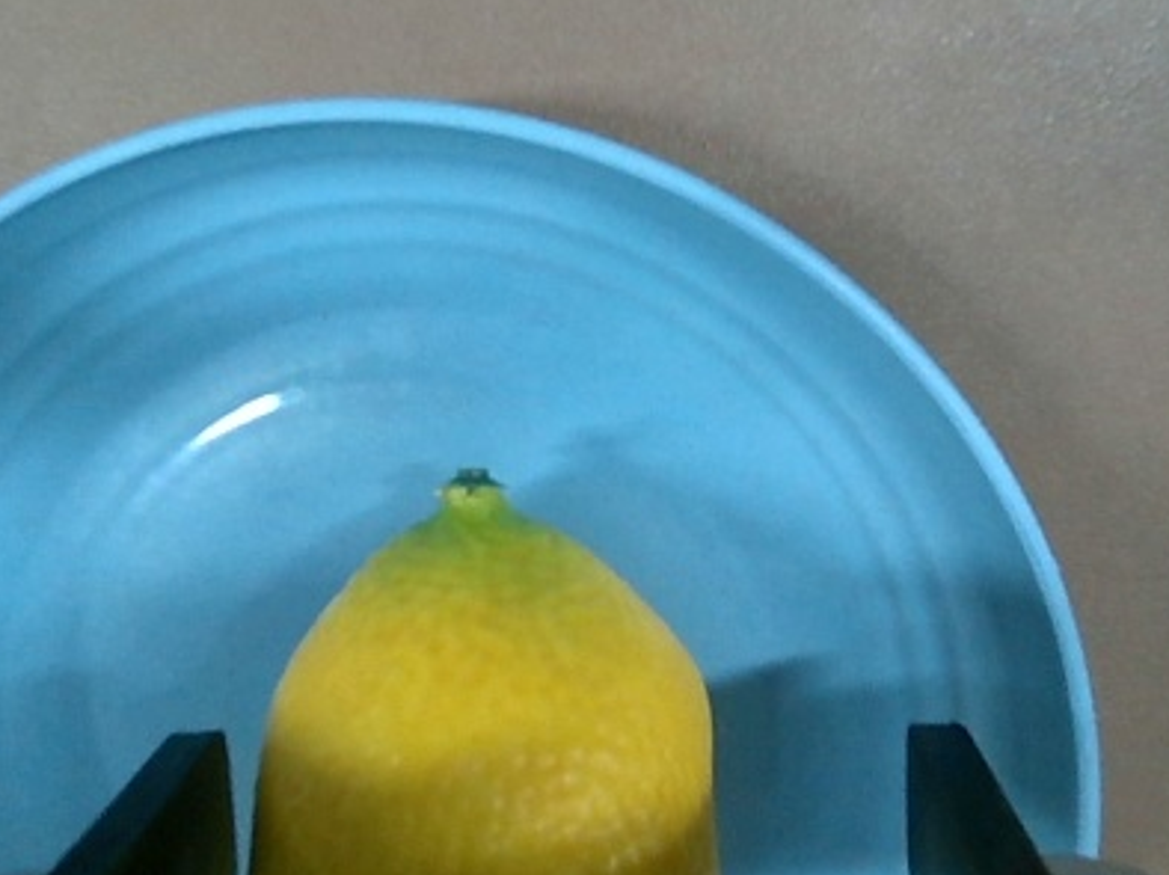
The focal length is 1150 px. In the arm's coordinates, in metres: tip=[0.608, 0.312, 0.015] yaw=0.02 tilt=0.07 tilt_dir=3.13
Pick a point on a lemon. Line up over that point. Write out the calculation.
Lemon: pixel (491, 766)
Going straight down, the gripper lands at: (572, 742)
Gap right in the picture ≈ -0.003 m
Gap up in the picture ≈ 0.019 m (as if seen from straight overhead; perspective puts the point's pixel below the landing spot)
Picture right, in the arm's axes = (cos(yaw), sin(yaw)) = (cos(0.02), sin(0.02)) = (1.000, 0.020)
Picture up, in the arm's axes = (-sin(yaw), cos(yaw)) = (-0.020, 1.000)
Move = gap right × picture right + gap up × picture up = -0.003 × (1.000, 0.020) + 0.019 × (-0.020, 1.000) = (-0.003, 0.019) m
New position = tip + move = (0.608, 0.312) + (-0.003, 0.019) = (0.605, 0.331) m
Distance to move = √((-0.003)² + 0.019²) = 0.019 m
Lined up already (within 0.02 m)? 0.019 < 0.02, so yes
